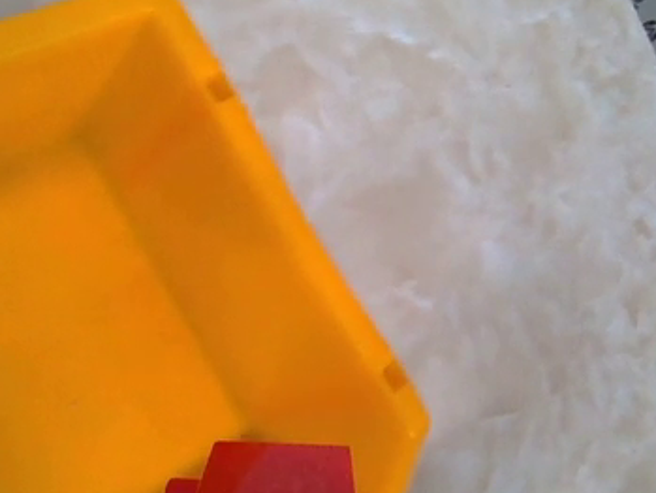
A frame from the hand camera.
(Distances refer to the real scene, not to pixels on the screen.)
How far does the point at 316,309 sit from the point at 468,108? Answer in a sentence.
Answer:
The point at 316,309 lies at a distance from the point at 468,108 of about 19.2 centimeters.
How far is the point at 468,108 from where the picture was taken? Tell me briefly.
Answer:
The point at 468,108 sits 35.9 centimeters from the camera.
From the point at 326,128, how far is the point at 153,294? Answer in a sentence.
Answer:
Measured point to point, the point at 326,128 and the point at 153,294 are 10.7 centimeters apart.
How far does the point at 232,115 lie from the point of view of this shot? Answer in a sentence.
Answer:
The point at 232,115 has a depth from the camera of 19.3 centimeters.
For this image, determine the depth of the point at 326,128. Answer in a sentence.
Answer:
From the viewpoint of this photo, the point at 326,128 is 30.9 centimeters away.
